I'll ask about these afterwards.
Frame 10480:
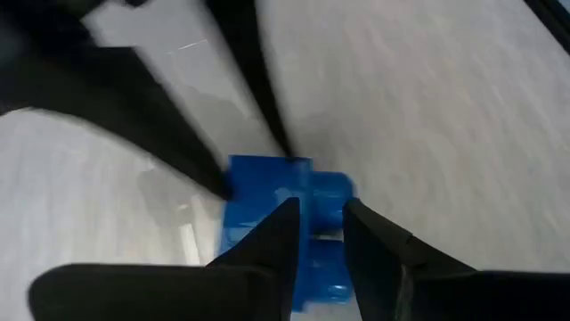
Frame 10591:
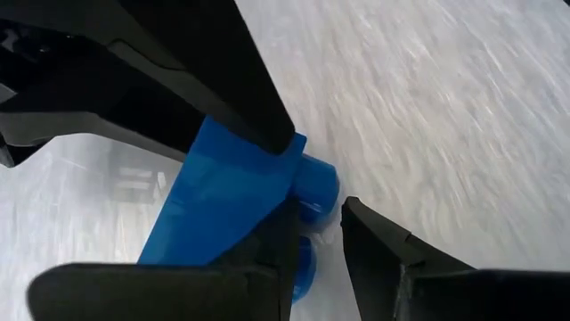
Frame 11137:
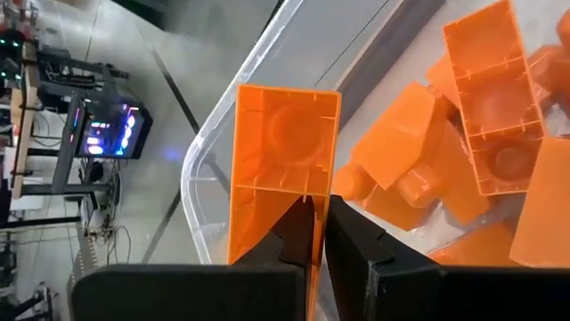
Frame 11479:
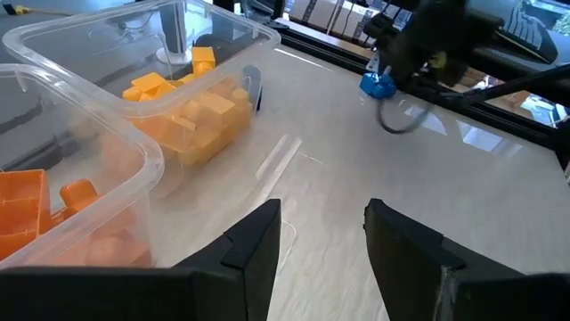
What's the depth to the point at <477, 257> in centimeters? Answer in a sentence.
In this image, the depth of the point at <477, 257> is roughly 6.2 cm.
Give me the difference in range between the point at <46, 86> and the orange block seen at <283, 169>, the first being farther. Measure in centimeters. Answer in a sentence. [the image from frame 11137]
The distance from the camera to the point at <46, 86> minus the distance to the orange block seen at <283, 169> comes out to 251.0 cm.
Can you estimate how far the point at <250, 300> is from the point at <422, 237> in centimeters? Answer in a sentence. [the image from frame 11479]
Going straight from the point at <422, 237> to the point at <250, 300> covers 4.5 cm.
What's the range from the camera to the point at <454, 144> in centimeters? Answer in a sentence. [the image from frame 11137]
The range from the camera to the point at <454, 144> is 17.4 cm.
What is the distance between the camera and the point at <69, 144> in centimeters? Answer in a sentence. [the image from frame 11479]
The point at <69, 144> sits 36.0 cm from the camera.
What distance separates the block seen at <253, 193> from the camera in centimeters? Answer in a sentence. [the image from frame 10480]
The distance from the camera to the block seen at <253, 193> is 12.2 cm.
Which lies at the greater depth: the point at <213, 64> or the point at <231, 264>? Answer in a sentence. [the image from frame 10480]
Between the point at <213, 64> and the point at <231, 264>, the greater distance from the camera belongs to the point at <213, 64>.
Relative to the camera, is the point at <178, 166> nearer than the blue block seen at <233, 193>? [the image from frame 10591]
no
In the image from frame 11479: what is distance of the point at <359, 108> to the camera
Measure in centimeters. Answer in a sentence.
The z-distance from the camera to the point at <359, 108> is 58.7 cm.
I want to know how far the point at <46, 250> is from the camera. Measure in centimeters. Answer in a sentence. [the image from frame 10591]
The point at <46, 250> lies at roughly 14.5 cm from the camera.
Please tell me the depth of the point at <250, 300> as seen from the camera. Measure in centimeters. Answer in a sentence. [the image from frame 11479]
By my estimate, the point at <250, 300> is 6.6 cm from the camera.
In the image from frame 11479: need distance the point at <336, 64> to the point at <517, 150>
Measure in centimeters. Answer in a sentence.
The straight-line distance between the point at <336, 64> and the point at <517, 150> is 43.4 cm.
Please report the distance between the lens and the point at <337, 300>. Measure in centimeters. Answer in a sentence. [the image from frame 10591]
In camera coordinates, the point at <337, 300> has a depth of 11.7 cm.
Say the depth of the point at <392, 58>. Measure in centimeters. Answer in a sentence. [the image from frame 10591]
The point at <392, 58> is at a depth of 15.4 cm.
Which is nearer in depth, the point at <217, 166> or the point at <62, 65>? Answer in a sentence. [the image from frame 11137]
Of the point at <217, 166> and the point at <62, 65>, the lower depth value goes to the point at <217, 166>.
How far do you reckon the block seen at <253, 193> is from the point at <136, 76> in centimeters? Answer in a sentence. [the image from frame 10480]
The real-world distance between the block seen at <253, 193> and the point at <136, 76> is approximately 6.1 cm.
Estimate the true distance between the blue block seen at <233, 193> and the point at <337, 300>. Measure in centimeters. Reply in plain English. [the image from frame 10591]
Straight-line distance, the blue block seen at <233, 193> to the point at <337, 300>: 6.4 cm.
